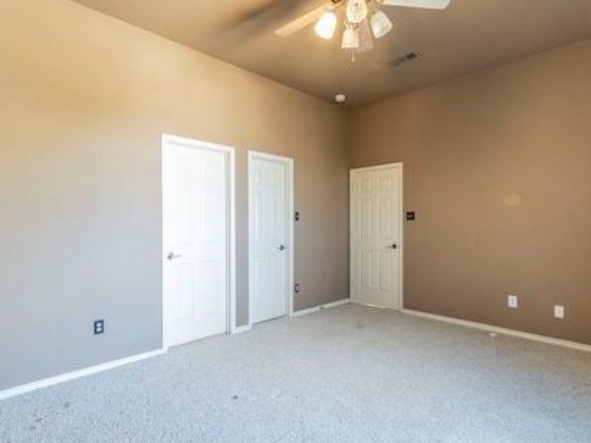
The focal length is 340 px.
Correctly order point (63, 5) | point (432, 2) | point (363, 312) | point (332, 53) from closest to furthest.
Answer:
1. point (432, 2)
2. point (63, 5)
3. point (332, 53)
4. point (363, 312)

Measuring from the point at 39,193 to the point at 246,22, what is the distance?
85.7 inches

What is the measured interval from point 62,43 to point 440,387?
153 inches

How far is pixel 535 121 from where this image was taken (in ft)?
11.9

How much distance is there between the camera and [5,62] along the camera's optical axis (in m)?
2.39

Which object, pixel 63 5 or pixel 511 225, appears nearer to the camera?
pixel 63 5

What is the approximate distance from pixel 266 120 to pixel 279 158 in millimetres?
490

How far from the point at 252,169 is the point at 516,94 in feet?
9.73

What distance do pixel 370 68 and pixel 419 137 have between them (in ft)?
3.85

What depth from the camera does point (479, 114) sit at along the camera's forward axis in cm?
400

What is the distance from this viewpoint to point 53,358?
8.36ft

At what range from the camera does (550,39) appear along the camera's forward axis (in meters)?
3.33

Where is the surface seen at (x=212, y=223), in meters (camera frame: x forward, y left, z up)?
(3.70, 0.91, -0.03)

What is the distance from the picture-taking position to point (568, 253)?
3.42 metres

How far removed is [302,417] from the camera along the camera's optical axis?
83.8 inches

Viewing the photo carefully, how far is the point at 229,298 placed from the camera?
12.4ft

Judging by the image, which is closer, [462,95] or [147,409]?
[147,409]

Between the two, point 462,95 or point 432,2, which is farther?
point 462,95

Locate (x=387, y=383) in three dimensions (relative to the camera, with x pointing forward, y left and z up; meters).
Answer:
(2.61, -0.69, -1.23)

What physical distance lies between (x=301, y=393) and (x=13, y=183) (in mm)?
2552

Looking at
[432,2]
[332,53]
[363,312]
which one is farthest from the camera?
[363,312]

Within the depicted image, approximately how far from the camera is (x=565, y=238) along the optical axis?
3.45 metres

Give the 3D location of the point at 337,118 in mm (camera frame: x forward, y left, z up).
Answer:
(5129, -601, 1512)
